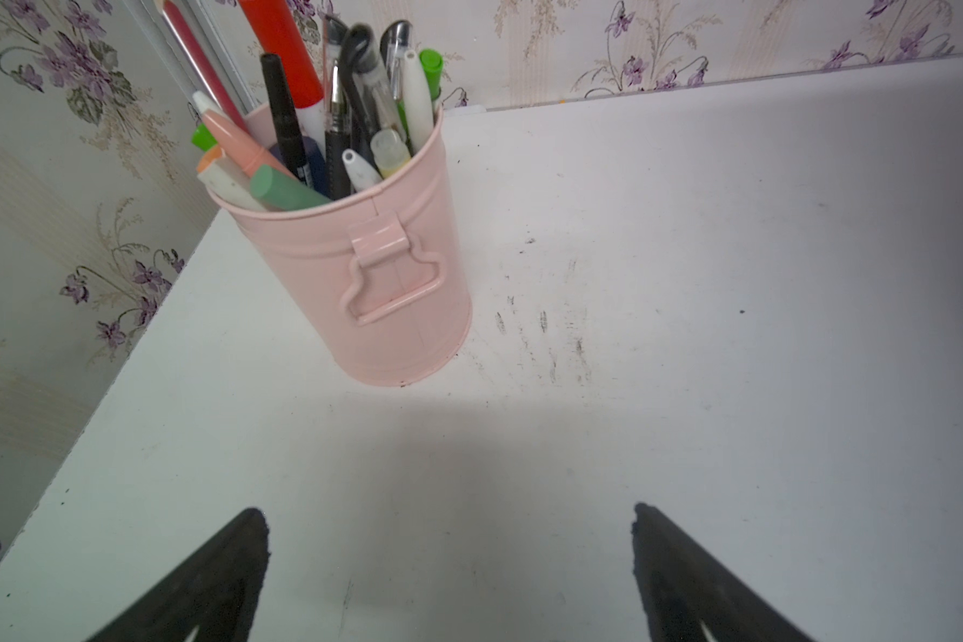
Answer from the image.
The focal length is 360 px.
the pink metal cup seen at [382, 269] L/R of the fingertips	left
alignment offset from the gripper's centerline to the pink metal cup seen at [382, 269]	3 cm to the left, then 4 cm up
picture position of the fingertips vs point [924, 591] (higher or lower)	higher
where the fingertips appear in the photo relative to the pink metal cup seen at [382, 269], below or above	below
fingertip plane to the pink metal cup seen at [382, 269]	7 cm
